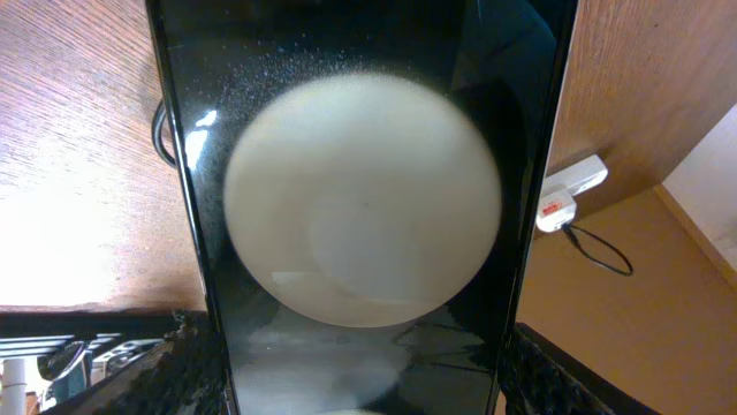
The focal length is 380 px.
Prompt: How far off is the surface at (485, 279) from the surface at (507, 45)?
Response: 4.9 cm.

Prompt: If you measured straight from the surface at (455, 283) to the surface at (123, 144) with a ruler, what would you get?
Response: 19.6 cm.

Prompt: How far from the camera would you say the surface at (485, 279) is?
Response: 8.4 cm.

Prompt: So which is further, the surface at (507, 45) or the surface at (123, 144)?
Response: The surface at (123, 144).

